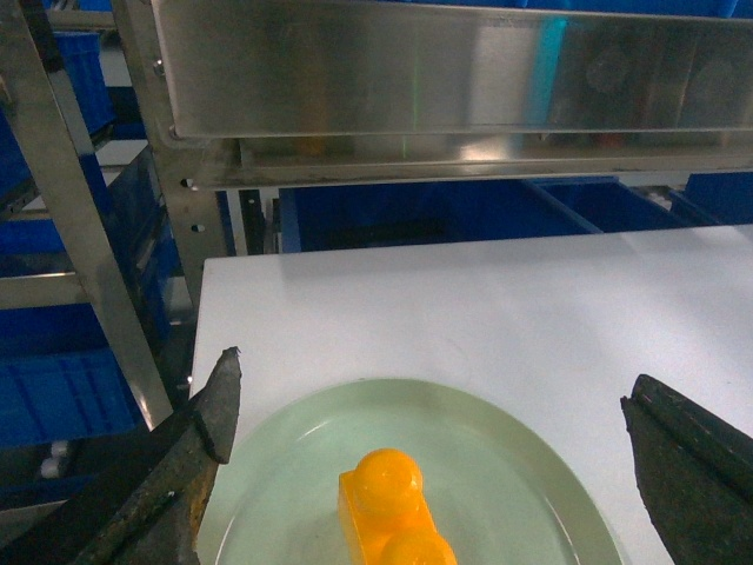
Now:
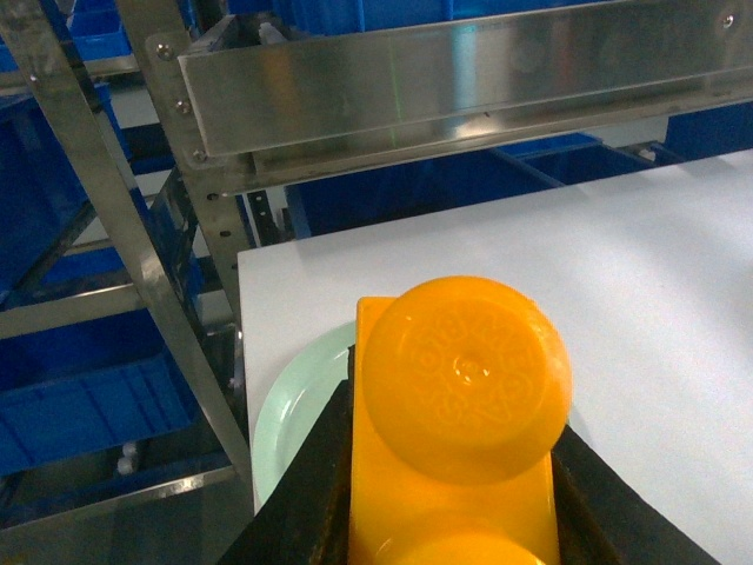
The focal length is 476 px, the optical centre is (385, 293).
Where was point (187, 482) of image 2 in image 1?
hidden
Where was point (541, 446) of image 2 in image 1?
on the gripper
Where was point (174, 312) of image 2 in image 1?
[124, 312]
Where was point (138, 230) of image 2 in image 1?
[88, 210]
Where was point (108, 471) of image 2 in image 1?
[31, 471]
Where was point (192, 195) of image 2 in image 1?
[162, 179]
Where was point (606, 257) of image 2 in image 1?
[657, 331]
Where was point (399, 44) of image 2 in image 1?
[452, 27]
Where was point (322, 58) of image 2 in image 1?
[349, 28]
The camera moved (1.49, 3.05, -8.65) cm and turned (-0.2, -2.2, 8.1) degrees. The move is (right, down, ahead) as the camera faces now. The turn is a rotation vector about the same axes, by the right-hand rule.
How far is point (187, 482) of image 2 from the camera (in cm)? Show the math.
In image 1: hidden, so can't triangulate
Depth by eye: about 81.5 cm
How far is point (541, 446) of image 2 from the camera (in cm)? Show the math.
In image 1: it moves with the camera, so can't triangulate
Depth by eye: about 6.4 cm
